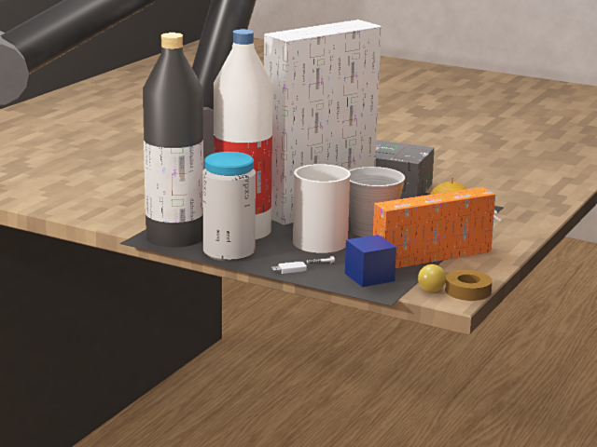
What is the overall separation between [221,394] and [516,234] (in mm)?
1469

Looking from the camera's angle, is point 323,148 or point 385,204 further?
point 323,148

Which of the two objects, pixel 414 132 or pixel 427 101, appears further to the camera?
pixel 427 101

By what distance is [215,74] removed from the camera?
6.855 ft

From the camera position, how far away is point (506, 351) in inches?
141.21

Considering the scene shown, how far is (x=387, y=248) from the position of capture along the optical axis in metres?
1.814

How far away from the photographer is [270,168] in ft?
6.452

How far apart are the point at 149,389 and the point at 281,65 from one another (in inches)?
61.92

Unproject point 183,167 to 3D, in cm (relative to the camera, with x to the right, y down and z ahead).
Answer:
(-16.8, -8.2, 189.9)

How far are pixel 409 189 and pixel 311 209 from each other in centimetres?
28.9

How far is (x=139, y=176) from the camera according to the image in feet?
7.368

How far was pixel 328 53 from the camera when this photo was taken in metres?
1.989

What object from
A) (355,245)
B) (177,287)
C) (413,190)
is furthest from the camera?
(177,287)

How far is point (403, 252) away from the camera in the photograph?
6.154ft

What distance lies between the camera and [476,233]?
192.3 cm

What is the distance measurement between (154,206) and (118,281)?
48.02 inches

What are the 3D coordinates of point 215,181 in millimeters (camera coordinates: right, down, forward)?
(-118, -60, 1848)
